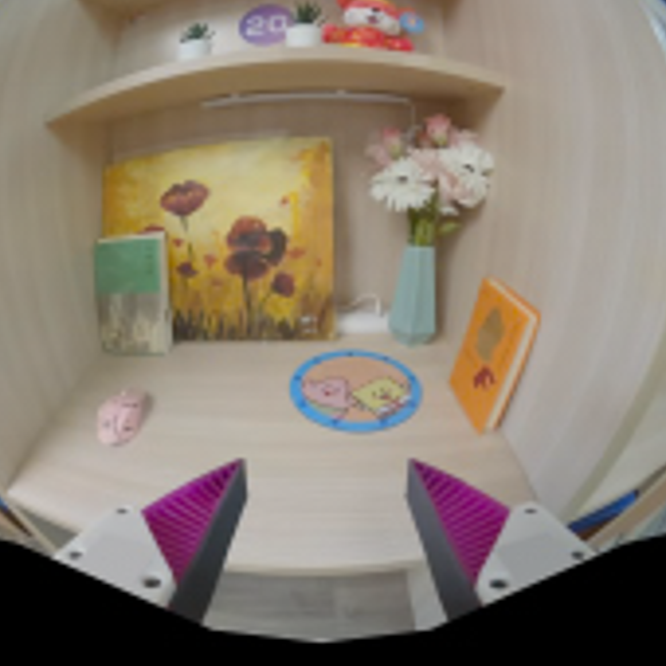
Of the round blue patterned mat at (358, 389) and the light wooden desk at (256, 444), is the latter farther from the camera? no
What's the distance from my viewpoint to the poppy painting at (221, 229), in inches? around 24.0 in
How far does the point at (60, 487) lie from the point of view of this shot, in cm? around 31.4 cm
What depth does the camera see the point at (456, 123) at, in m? around 0.537 m
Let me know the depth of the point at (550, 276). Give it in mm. around 345 mm
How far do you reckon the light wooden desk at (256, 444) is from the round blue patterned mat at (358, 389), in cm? around 19.1 cm
